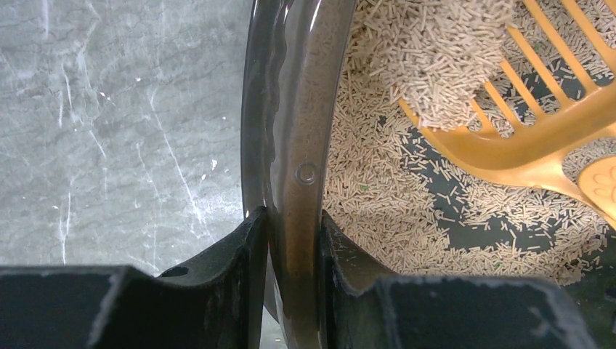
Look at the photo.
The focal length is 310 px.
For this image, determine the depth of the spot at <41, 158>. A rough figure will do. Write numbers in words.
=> Twenty-two centimetres
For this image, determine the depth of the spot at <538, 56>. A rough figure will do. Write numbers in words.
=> Eighteen centimetres
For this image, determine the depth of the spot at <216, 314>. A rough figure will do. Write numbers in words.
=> Six centimetres
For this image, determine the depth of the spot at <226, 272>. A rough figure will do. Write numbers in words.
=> Seven centimetres
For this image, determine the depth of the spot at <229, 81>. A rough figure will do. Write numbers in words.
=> Twenty centimetres
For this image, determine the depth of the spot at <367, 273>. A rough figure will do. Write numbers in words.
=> Seven centimetres
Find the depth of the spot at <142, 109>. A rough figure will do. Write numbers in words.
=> Twenty-one centimetres
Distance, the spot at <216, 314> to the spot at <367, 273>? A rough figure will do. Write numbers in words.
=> Three centimetres
